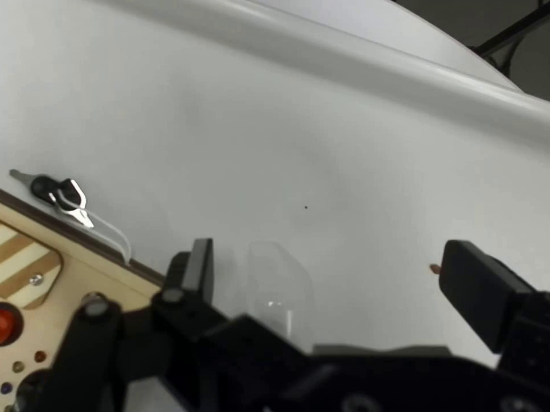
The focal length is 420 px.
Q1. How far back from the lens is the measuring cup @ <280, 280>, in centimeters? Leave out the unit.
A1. 25.5

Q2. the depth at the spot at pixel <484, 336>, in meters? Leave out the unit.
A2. 0.139

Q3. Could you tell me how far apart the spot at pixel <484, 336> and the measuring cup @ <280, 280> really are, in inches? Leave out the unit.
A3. 5.2

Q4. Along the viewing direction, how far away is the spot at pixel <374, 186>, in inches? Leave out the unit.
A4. 10.4

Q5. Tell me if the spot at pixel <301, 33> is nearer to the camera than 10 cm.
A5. no

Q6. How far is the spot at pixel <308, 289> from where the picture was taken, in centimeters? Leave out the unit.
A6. 25.8

